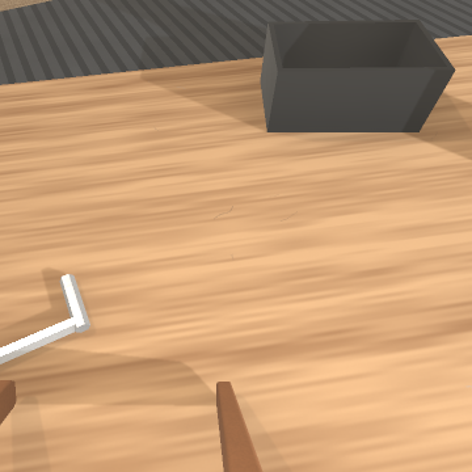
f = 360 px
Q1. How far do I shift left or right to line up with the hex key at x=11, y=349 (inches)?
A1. 1.7 inches to the left

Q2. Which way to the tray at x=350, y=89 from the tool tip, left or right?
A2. Right

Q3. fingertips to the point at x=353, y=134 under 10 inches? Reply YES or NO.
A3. YES

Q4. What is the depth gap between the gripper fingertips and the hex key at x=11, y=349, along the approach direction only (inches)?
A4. Roughly 0.5 inches

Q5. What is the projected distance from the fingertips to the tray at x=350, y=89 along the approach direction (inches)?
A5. Roughly 3.4 inches

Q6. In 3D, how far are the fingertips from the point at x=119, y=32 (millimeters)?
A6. Roughly 295 millimeters

